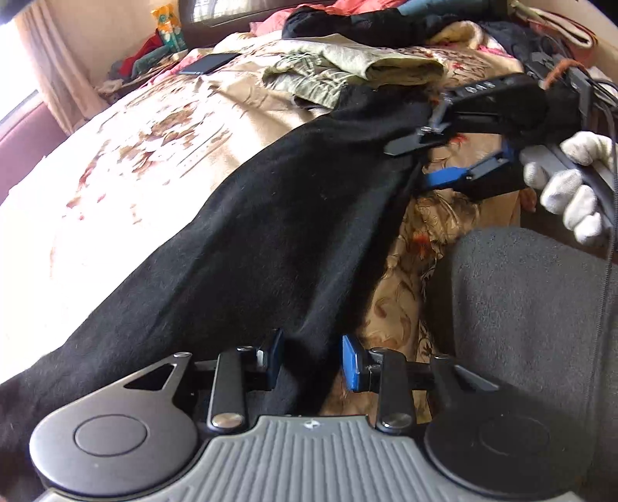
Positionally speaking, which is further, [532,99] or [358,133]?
[358,133]

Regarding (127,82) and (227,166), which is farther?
(127,82)

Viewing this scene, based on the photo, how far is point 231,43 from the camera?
79.6cm

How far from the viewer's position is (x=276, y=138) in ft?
0.968

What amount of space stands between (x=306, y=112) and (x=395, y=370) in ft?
1.145

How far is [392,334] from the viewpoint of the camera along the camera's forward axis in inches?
6.56

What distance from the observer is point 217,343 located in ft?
0.487

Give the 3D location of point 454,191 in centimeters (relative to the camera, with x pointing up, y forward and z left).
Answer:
(7.4, 25.0, -13.9)

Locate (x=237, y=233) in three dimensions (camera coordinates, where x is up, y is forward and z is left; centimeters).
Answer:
(2.2, 18.1, 4.7)

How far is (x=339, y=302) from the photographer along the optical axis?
15.6 centimetres

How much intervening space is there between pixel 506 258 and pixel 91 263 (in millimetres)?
359

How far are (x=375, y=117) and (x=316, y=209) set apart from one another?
153 mm

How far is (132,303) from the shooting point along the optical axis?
160 mm

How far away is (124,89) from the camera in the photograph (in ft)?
4.065

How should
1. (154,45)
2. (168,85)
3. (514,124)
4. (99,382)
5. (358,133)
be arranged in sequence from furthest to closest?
(154,45) > (168,85) > (358,133) > (514,124) > (99,382)

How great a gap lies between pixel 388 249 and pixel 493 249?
0.251 ft

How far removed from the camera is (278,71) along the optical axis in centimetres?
34.7
